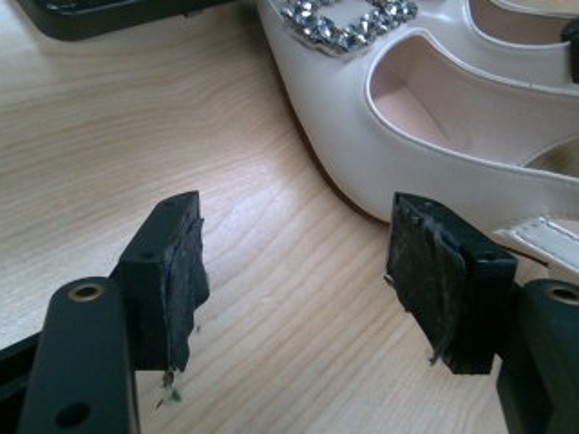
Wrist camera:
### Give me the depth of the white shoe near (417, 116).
The depth is 20.6 centimetres.

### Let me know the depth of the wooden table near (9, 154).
It's roughly 12.6 centimetres from the lens.

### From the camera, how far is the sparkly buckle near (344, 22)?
It's roughly 16.3 centimetres from the lens.

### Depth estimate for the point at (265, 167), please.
It's 16.7 centimetres away.

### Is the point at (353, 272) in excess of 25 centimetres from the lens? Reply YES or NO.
NO

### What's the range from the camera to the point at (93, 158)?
Somewhere near 13.8 centimetres.

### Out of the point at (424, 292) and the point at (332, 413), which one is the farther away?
The point at (332, 413), I'd say.

